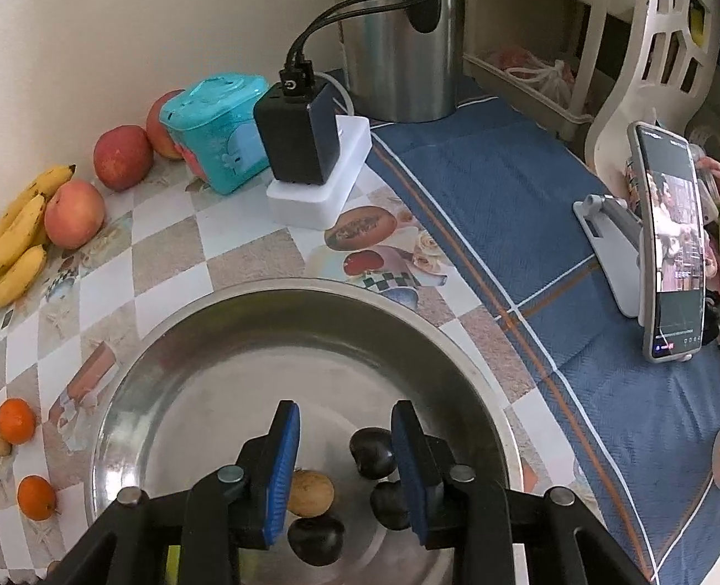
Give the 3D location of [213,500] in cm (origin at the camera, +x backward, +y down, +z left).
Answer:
(-6.1, 4.7, 3.3)

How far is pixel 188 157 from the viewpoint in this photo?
0.248m

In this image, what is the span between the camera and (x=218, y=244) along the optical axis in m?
0.244

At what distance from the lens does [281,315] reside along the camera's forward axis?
0.188 metres

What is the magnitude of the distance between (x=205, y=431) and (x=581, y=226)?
315 mm

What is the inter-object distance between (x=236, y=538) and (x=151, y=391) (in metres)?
0.149

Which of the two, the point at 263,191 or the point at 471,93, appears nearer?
the point at 263,191

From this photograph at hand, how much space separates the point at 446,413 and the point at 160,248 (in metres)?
0.249

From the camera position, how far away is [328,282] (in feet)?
0.592

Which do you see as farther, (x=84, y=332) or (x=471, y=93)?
(x=471, y=93)

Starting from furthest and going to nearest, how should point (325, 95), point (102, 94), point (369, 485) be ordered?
point (102, 94), point (325, 95), point (369, 485)

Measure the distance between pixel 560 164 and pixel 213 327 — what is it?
33.5cm

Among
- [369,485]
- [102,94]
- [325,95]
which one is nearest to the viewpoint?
[369,485]

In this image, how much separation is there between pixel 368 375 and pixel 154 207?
0.259m

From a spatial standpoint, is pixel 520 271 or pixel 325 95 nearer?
pixel 325 95

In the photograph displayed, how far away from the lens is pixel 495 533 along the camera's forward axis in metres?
0.052

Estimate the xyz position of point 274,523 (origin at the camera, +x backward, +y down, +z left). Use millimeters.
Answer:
(-65, 55, 20)

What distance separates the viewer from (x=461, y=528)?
0.191ft

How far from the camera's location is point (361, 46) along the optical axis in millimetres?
267

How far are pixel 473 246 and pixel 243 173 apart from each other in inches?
7.67

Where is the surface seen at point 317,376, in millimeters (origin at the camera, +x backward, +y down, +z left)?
(-185, 47, 24)

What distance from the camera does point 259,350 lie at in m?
0.192

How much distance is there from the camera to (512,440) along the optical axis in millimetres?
131
